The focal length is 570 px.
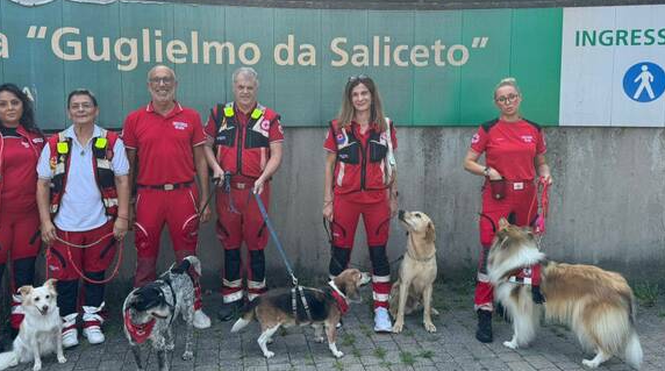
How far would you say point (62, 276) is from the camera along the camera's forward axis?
4596 millimetres

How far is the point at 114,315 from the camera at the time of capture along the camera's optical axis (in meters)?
5.23

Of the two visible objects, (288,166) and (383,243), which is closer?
(383,243)

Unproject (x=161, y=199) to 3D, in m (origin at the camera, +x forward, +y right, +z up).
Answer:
(4.75, -1.44, -0.12)

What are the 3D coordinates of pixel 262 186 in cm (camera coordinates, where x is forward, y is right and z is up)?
(496, -61, -1)

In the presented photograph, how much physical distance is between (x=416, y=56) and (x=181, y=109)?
2518 mm

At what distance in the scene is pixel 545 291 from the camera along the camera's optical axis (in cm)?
445

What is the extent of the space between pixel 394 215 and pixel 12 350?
340 cm

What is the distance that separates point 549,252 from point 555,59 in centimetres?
205

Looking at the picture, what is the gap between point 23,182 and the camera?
442 cm

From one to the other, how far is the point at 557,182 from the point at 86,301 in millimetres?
4787

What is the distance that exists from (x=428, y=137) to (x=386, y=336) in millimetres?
2233

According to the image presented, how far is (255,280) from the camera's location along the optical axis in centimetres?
528

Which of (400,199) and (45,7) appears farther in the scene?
(400,199)

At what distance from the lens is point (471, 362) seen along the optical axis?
4.41 metres

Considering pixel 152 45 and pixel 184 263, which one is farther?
pixel 152 45

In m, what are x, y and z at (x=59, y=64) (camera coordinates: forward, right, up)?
(5.15, -2.49, 1.10)

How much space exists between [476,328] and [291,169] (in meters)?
2.37

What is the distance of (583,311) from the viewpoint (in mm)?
4278

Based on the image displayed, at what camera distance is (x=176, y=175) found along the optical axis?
4750 millimetres

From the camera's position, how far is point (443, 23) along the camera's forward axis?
594 cm
